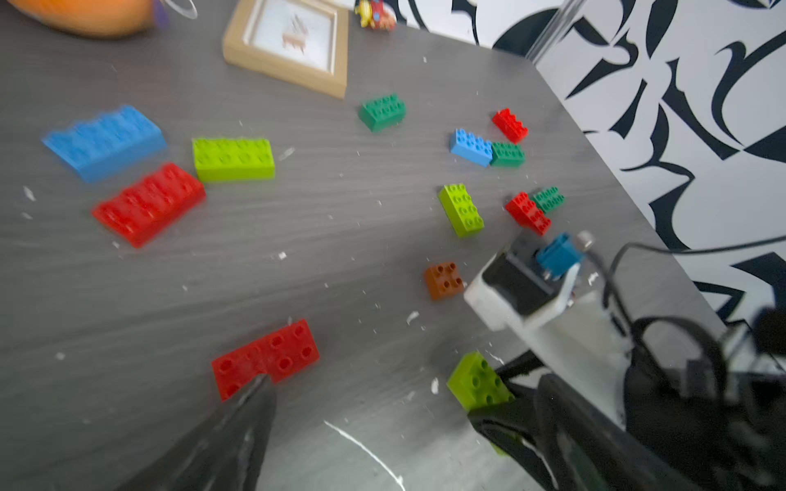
Should I advise someone starting from the blue brick at <105, 144> to search to the left in the image for the lime brick at <225, 159>?
No
Would a gripper starting at the right edge of the image have more or less risk of hitting the blue brick at <105, 144> than one at the left edge?
Less
From which side should air be blown at the lime brick at <225, 159> to move it toward the photo's middle, right or left?
Left
Starting a slow downward pan at the top of the picture, which would a viewer see before the other: the blue brick at <105, 144> or the orange-brown brick at <443, 280>?
The blue brick
Plotting raw top-origin pixel (x, y) centers on a standard y-up chart, which point sits nearer the chart's top, the lime brick at <225, 159> or the orange-brown brick at <443, 280>?
The orange-brown brick
